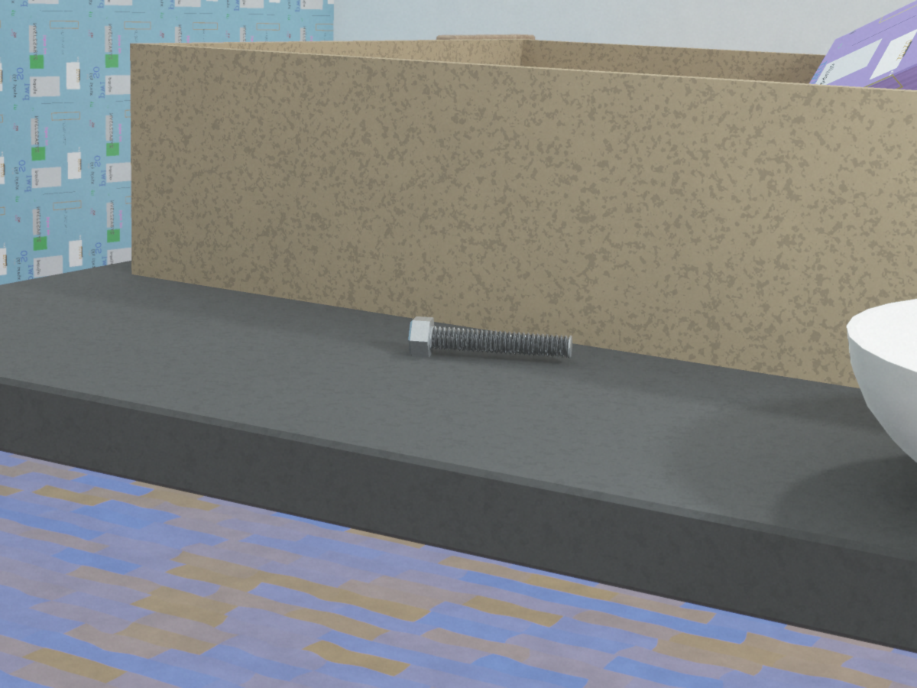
Now find how far pixel column 62, row 407 is from the bolt at column 482, row 341.
About 17.7 centimeters.

What's the depth of pixel column 764, row 39 in this frame?
About 378.0 centimeters.

depth of the bolt at column 482, row 341
About 69.2 centimeters.

If you measured straight from pixel column 597, row 67 to pixel column 869, row 30 with a ruler, what would you get?
About 28.1 centimeters.

From pixel column 639, row 439, how far is pixel column 324, row 543?
About 222.7 centimeters.

Pixel column 324, row 543 vs pixel column 124, row 207: is the first one farther from the camera?
No.

Which is the far one, pixel column 597, row 67 or pixel column 869, row 30?
Pixel column 597, row 67.

How far does the camera sit from pixel column 639, row 439?
About 57.9 centimeters.

